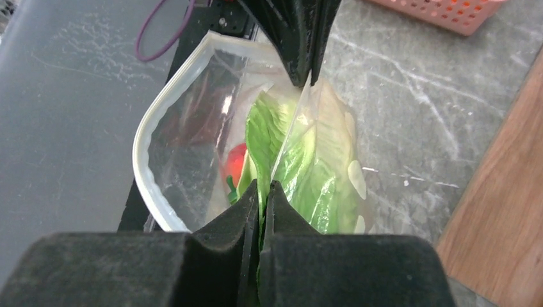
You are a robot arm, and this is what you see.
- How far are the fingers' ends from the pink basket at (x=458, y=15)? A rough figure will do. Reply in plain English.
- Measured from the fingertips, the pink basket at (x=458, y=15) is 15 inches away.
